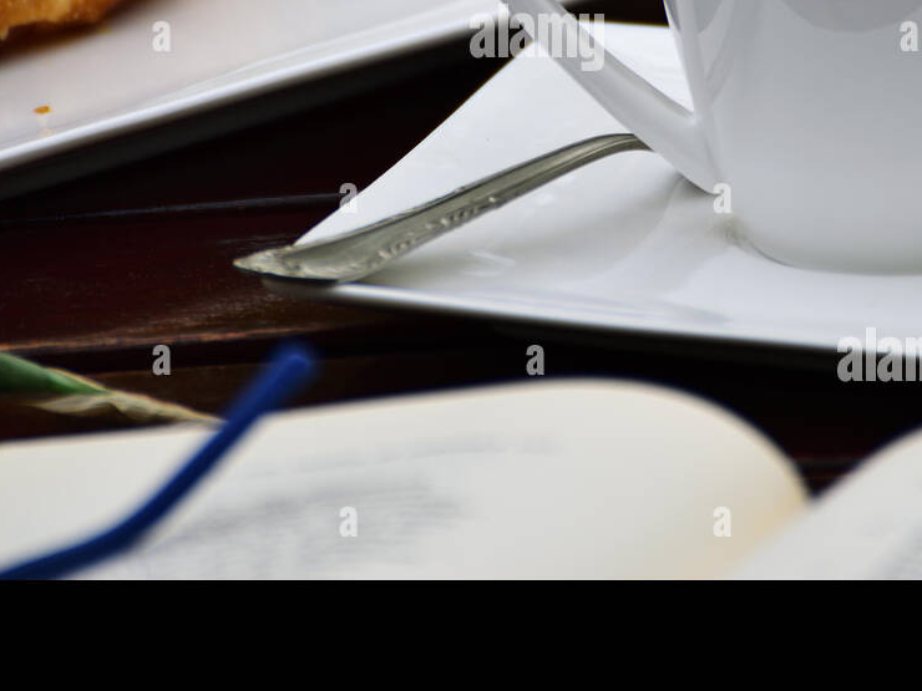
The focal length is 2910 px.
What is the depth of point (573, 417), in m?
0.374
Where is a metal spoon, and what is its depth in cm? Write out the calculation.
Pixel: (425, 217)
Endpoints: (241, 269), (636, 140)
Span in pixels = √((636 - 241)² + (269 - 140)²) = 416 px
Actual span ≈ 6.1 cm
Depth = focal length · actual span / span in pixels = 2910 · 6.1 / 416 = 42.7 cm
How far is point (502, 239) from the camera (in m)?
0.438
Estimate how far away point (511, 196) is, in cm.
44.0
